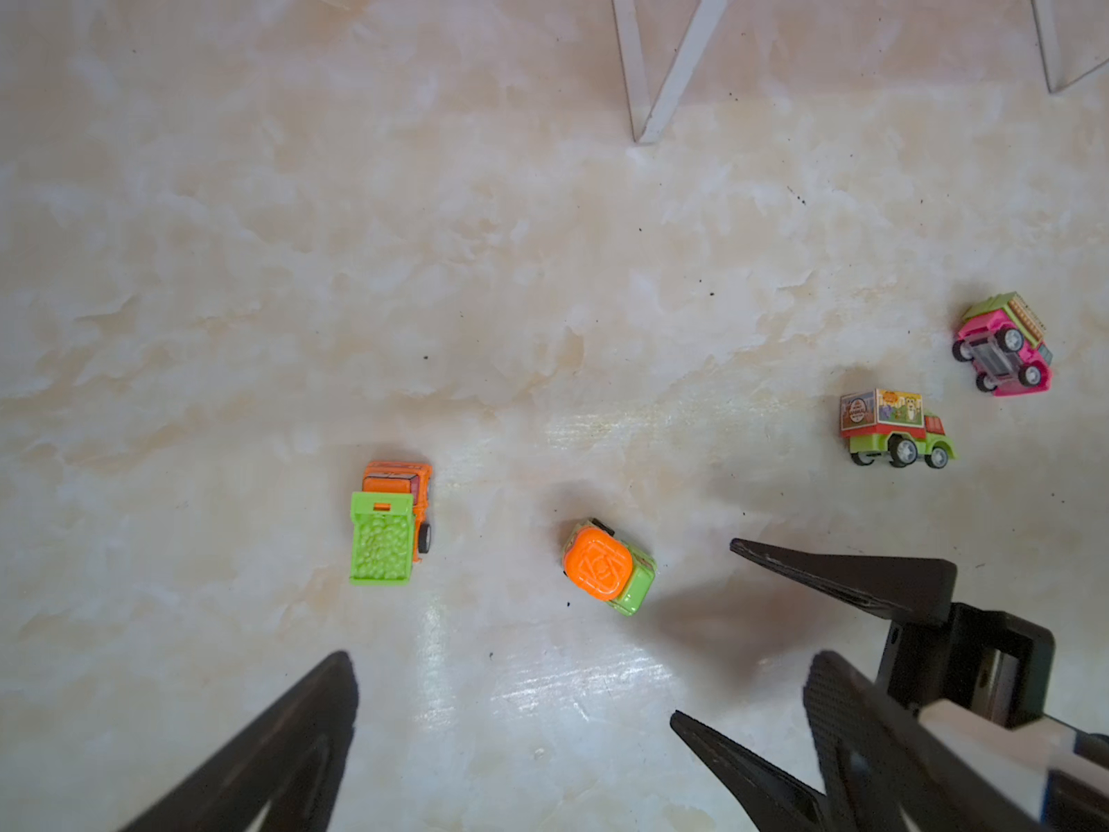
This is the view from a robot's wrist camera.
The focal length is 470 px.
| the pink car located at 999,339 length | 5 centimetres. |
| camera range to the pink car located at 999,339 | 26 centimetres. |
